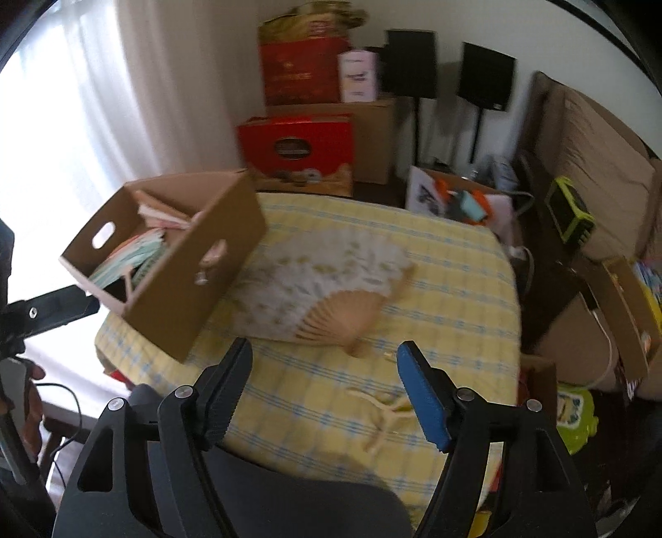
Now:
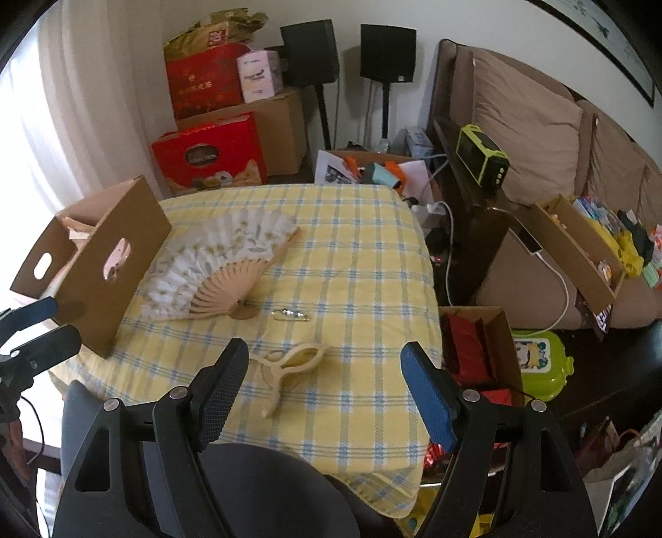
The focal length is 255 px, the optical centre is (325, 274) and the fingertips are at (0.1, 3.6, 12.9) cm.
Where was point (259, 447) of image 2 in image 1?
[354, 481]
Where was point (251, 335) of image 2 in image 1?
[362, 373]
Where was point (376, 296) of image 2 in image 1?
[477, 350]
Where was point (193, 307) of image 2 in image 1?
[300, 331]
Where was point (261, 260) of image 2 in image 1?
[377, 294]
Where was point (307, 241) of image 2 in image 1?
[419, 281]
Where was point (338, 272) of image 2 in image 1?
[447, 321]
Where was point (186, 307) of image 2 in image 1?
[291, 329]
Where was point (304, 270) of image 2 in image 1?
[417, 312]
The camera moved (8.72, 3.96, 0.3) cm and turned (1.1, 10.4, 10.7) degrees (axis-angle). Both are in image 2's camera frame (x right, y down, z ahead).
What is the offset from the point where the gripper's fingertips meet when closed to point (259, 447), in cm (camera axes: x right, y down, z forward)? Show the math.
Match in image 1: (354, 481)
Lens distortion: too large to triangulate
Estimated depth ≈ 15.1 cm
Right of the camera ≈ -4.9 cm
Down from the camera ≈ 12.7 cm
Offset = (right, down, depth) - fingertips = (-4.9, 12.7, 15.1) - (0.1, 3.6, 12.9) = (-5.0, 9.1, 2.2) cm
Would closing now pinch that exact spot? no
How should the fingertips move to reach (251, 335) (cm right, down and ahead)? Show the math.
Match in image 1: (362, 373)
Lens distortion: too large to triangulate
Estimated depth ≈ 24.6 cm
Right of the camera ≈ -7.5 cm
Down from the camera ≈ 6.2 cm
Offset = (right, down, depth) - fingertips = (-7.5, 6.2, 24.6) - (0.1, 3.6, 12.9) = (-7.6, 2.6, 11.7) cm
Would closing now pinch that exact spot? no
